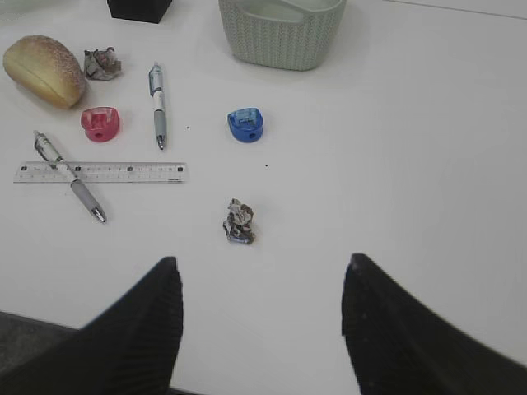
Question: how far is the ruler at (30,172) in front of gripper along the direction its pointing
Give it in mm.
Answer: 285 mm

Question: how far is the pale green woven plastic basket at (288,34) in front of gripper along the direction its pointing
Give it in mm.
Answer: 402 mm

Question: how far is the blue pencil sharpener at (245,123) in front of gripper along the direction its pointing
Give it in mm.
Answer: 330 mm

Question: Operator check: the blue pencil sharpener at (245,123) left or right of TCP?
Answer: Left

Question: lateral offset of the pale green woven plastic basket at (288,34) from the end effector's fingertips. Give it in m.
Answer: 0.040 m to the right

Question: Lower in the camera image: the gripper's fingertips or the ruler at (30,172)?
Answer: The gripper's fingertips

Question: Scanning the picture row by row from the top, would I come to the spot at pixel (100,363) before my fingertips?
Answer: No

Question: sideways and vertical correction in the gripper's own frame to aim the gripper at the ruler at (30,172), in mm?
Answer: 228 mm to the left, then 88 mm down

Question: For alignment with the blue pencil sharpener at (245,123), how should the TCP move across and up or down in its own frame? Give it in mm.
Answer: 11 mm to the left, then 51 mm down

